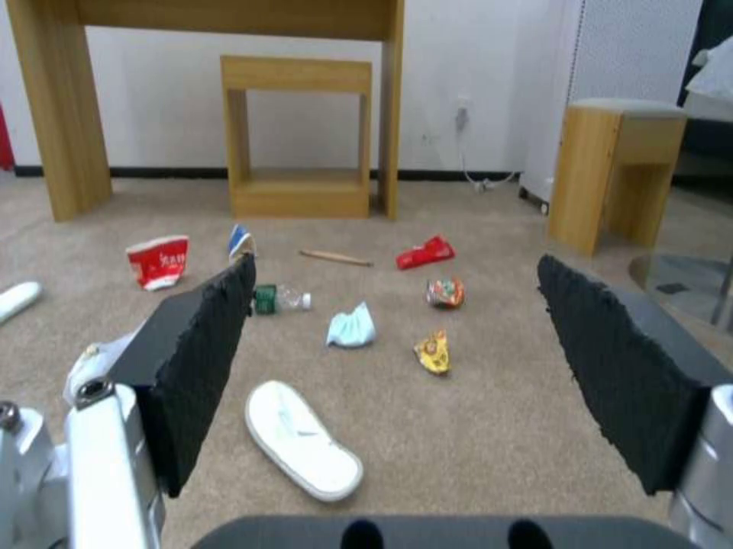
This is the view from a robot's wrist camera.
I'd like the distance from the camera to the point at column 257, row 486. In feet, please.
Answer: Roughly 1.9 ft
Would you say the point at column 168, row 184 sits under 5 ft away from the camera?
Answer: No
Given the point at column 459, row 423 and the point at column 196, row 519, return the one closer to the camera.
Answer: The point at column 196, row 519
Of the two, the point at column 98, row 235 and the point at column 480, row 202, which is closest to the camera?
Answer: The point at column 98, row 235
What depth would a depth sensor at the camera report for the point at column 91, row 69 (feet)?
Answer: Roughly 5.4 ft
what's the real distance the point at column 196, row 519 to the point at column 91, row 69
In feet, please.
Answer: Roughly 5.8 ft
